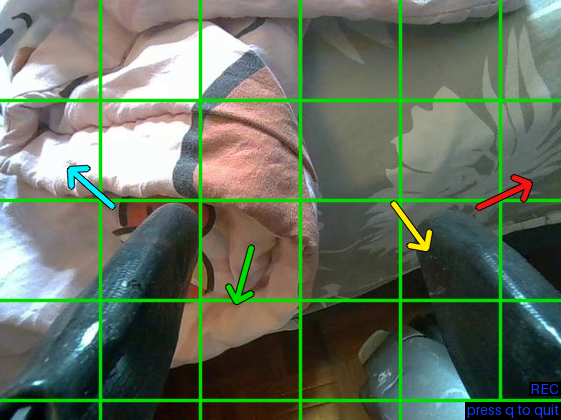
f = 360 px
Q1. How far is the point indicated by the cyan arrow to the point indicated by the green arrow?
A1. 126mm.

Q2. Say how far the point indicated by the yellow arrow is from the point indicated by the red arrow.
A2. 211mm.

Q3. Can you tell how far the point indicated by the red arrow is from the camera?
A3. 250mm.

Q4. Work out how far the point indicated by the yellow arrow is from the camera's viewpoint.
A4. 94mm.

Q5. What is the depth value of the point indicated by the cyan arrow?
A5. 201mm.

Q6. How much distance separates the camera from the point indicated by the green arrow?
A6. 226mm.

